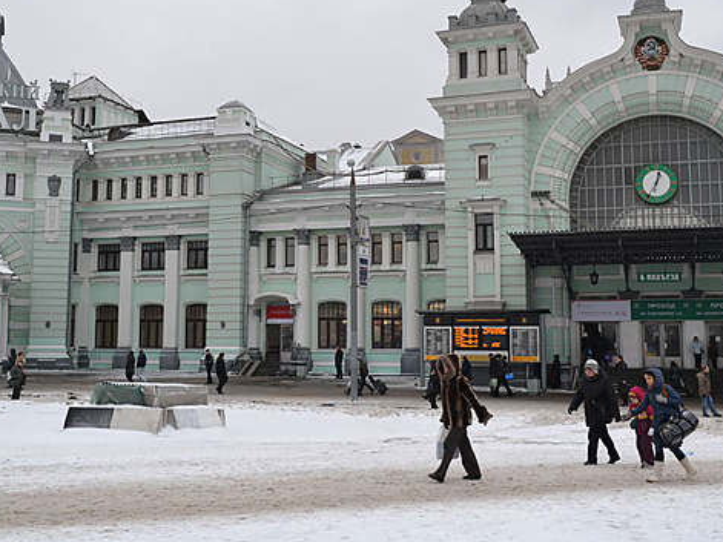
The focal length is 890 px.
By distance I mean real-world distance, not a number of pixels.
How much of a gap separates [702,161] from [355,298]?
1642cm

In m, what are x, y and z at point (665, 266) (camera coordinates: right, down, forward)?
(11.76, -0.19, 35.00)

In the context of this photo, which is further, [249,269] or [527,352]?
[249,269]

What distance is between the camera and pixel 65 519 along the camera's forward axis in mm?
9686

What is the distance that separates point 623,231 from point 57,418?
20324mm

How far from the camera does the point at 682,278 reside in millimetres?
34664

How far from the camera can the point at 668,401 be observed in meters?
13.0

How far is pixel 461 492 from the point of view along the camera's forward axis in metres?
11.5

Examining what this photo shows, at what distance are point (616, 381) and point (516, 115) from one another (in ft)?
38.6

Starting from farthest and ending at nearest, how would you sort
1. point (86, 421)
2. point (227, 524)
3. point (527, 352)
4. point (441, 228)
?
point (441, 228), point (527, 352), point (86, 421), point (227, 524)

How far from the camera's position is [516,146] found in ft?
120

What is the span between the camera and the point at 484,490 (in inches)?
458

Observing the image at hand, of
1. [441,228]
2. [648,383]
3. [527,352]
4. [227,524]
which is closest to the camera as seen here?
[227,524]

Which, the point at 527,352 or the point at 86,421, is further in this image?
the point at 527,352

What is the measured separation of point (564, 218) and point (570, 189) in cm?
134

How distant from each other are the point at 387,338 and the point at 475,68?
44.8 ft

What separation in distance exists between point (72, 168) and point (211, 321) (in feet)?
37.5

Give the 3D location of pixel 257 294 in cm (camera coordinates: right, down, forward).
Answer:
(-535, 117, 4577)

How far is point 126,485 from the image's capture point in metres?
12.1

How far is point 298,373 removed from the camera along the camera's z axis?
141 ft

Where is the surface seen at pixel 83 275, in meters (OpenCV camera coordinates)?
(-15.16, 0.25, 48.51)

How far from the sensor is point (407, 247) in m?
43.1

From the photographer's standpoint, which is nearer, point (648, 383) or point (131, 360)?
point (648, 383)
